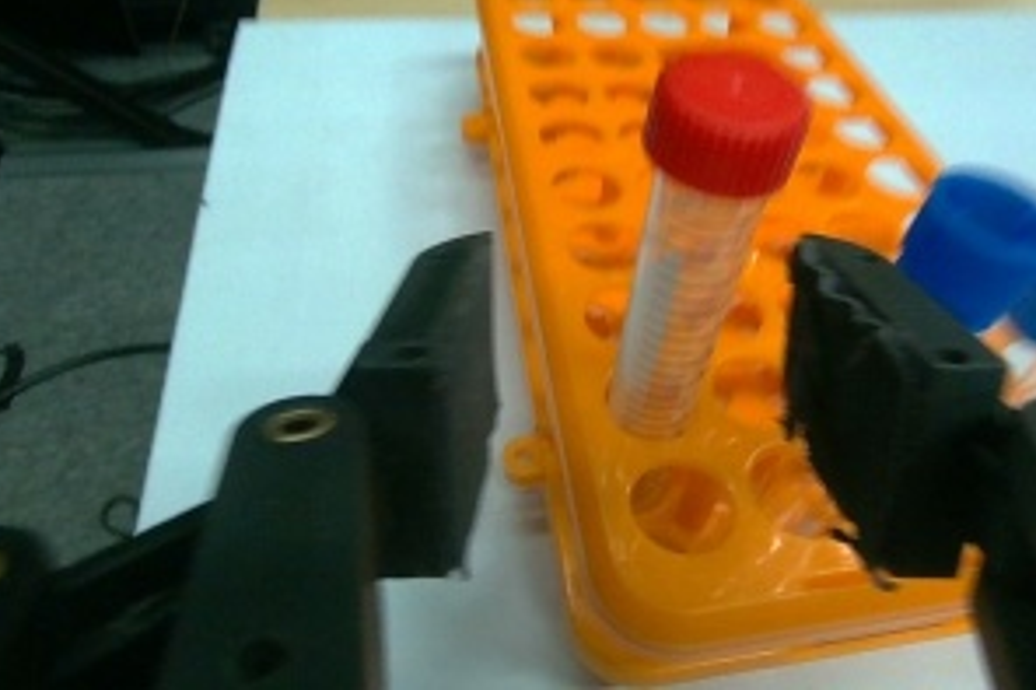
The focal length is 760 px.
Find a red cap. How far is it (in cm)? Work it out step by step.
Position in the image: (729, 110)
Endpoints: (656, 98), (799, 146)
Size in pixels = √((799 - 656)² + (146 - 98)²) = 151 px
Actual size ≈ 1.9 cm
Distance from the camera = focal length · actual size / size in pixels = 760 · 1.9 / 151 = 9.6 cm
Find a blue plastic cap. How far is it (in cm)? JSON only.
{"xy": [985, 239], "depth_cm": 8.1}
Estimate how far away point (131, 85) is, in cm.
126.0
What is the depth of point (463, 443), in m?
0.082
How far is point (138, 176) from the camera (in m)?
1.207
